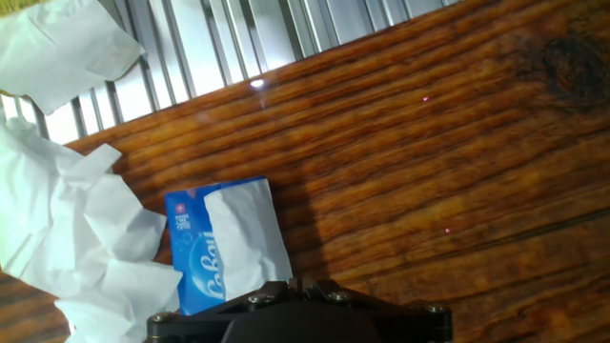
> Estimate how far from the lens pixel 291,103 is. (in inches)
~17.7 inches.
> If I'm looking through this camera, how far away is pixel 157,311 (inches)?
~14.8 inches.
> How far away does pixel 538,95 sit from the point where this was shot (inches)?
~17.5 inches.
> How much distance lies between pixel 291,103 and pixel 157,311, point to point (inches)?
~9.2 inches.
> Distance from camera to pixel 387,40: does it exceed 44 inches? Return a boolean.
False
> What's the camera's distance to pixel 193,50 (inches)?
~18.1 inches.
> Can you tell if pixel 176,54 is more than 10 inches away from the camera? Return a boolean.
True
